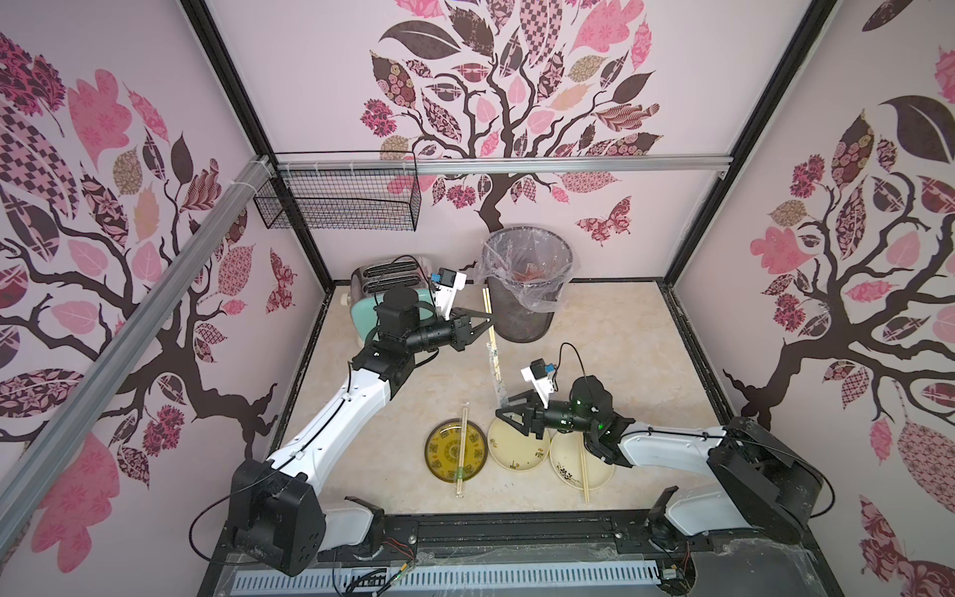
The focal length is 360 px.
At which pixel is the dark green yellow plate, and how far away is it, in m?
(443, 443), 0.883 m
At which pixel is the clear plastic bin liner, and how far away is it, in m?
(534, 263), 1.070 m
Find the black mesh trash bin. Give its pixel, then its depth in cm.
(526, 268), 109.4 cm
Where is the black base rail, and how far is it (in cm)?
(500, 533), 76.6 cm
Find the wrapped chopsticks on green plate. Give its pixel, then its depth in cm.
(464, 428), 88.4 cm
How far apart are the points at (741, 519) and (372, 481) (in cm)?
70.8
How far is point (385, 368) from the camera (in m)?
0.562
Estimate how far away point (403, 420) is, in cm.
92.8
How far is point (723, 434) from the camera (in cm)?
49.6
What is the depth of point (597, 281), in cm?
124.9
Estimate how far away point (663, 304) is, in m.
1.181
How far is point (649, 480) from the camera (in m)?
0.829
